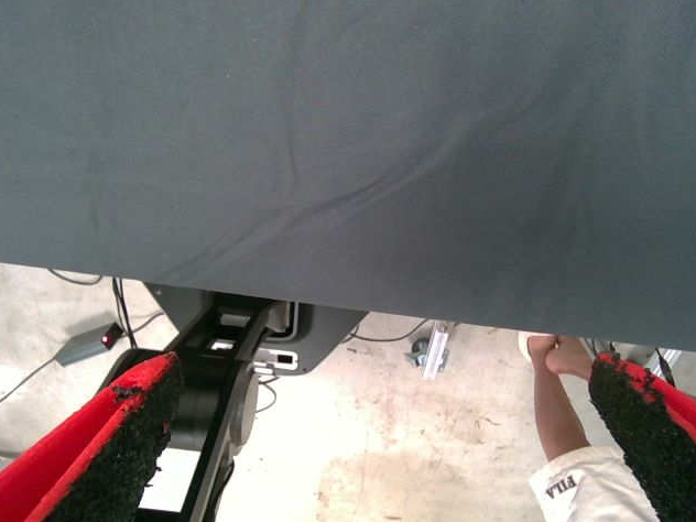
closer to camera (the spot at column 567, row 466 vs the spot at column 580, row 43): The spot at column 580, row 43
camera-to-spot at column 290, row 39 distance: 0.202 metres
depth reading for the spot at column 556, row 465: 0.851 metres
